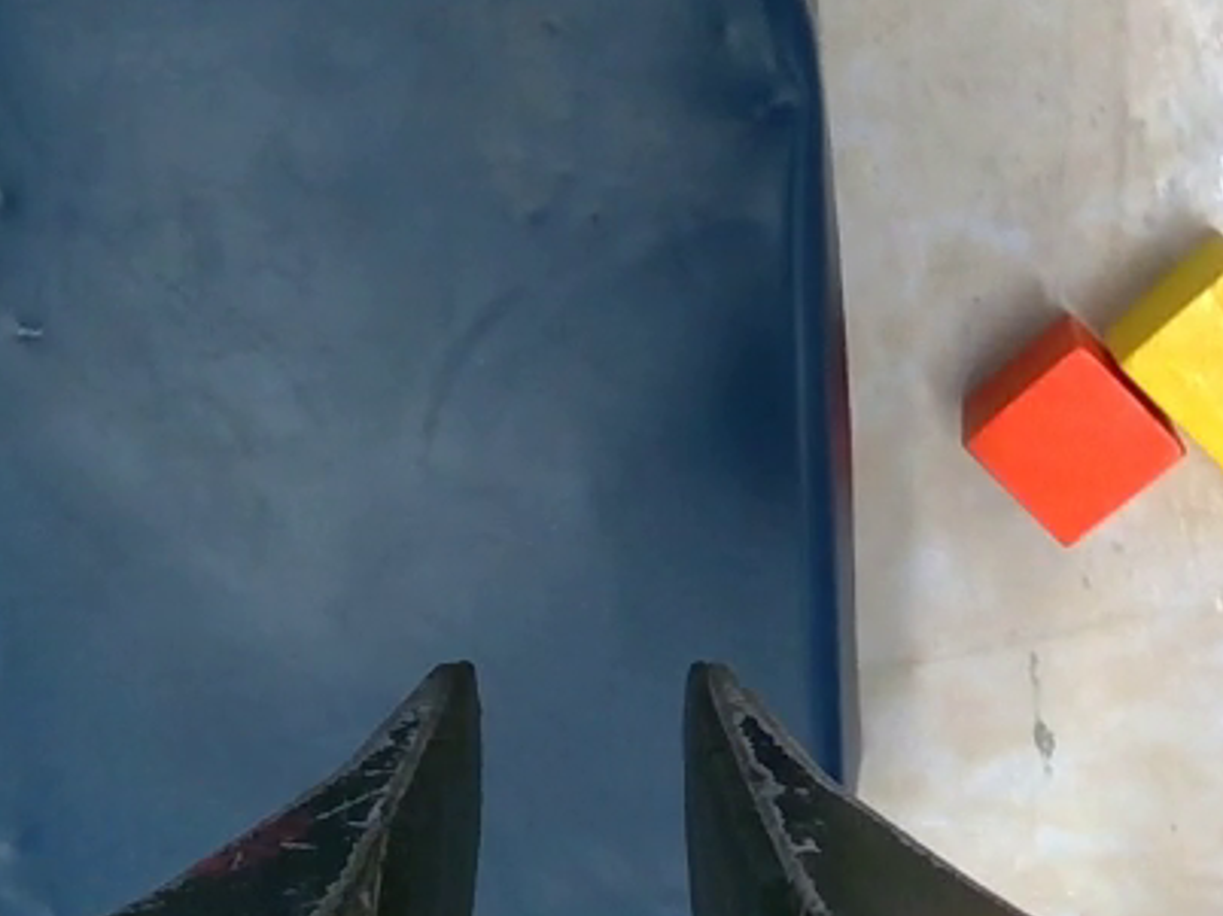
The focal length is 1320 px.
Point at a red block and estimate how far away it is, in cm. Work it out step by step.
Location: (1069, 439)
Endpoints: (1004, 486), (1127, 381)
Size in the image = sqrt((1127 - 1004)**2 + (486 - 381)**2) = 162 px
Actual size ~ 2.5 cm
Depth = focal length * actual size / size in the image = 1320 * 2.5 / 162 = 20.4 cm
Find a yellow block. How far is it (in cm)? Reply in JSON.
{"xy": [1221, 348], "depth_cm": 20.1}
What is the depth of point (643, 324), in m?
0.180
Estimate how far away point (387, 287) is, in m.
0.187
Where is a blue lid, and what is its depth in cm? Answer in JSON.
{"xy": [235, 248], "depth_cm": 18.9}
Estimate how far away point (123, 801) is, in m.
0.229
